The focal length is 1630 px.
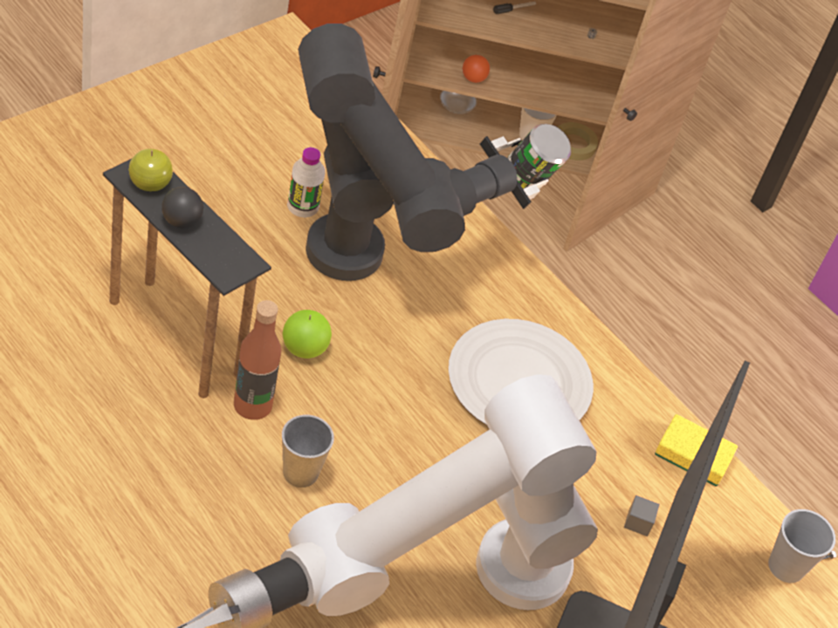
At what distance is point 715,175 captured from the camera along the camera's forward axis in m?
4.162

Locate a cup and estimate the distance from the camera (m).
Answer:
(800, 545), 2.459 m

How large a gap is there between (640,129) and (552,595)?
1652 mm

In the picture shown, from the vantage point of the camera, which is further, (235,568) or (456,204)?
(456,204)

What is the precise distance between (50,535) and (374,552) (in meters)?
0.473

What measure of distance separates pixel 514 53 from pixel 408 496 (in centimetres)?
211.2

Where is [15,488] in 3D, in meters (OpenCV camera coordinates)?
(-0.577, 0.250, 2.324)

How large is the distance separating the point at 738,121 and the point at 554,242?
0.735 m

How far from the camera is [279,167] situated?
2.821 meters

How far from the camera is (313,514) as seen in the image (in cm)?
223.0

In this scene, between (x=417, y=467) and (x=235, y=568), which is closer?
(x=235, y=568)

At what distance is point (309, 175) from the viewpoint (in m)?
2.685

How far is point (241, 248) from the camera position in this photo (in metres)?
2.321

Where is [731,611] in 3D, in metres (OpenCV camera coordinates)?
(0.461, 0.439, 2.394)

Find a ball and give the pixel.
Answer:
(182,207)

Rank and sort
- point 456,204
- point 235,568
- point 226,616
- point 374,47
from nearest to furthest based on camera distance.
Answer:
1. point 226,616
2. point 235,568
3. point 456,204
4. point 374,47

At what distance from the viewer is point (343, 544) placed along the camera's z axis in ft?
7.192

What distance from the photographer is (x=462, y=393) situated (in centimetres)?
255.1

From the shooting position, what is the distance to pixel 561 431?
2025 millimetres
